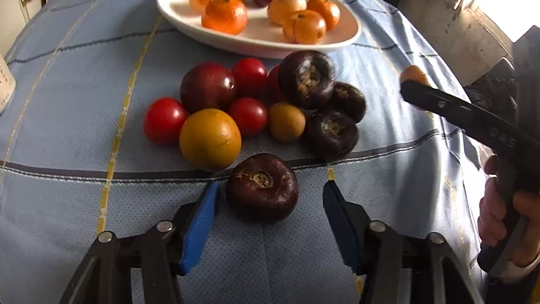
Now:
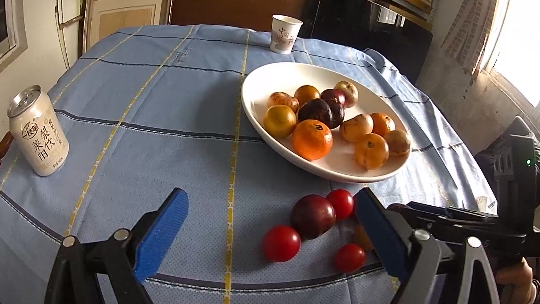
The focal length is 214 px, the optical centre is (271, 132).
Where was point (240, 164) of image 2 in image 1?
[150, 53]
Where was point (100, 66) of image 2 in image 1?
[50, 15]
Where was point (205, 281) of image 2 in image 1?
[92, 171]
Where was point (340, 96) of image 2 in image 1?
out of view
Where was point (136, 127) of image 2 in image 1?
[69, 48]
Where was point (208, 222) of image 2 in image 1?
[106, 109]
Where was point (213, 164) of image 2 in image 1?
[124, 58]
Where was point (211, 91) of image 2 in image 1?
[142, 4]
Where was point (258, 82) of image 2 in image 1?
out of view
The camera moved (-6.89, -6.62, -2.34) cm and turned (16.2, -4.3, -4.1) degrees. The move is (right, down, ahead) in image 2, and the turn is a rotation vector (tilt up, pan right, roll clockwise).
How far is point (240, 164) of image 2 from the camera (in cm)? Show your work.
In image 1: (150, 53)
Lens distortion: too large to triangulate
Depth ≈ 22.4 cm
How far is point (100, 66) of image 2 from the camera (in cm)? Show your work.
In image 1: (50, 15)
Lens distortion: too large to triangulate
Depth ≈ 30.0 cm
